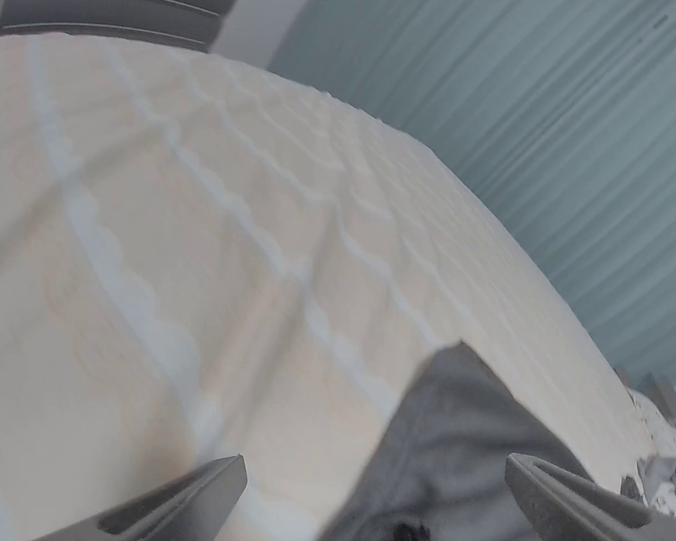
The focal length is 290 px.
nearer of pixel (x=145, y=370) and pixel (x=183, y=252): Pixel (x=145, y=370).
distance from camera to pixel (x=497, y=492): 0.112 meters.
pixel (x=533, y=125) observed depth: 1.217 meters.
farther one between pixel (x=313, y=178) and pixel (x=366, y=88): Pixel (x=366, y=88).
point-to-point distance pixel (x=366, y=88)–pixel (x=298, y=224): 1.856 meters.
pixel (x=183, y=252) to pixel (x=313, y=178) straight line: 0.156 meters.
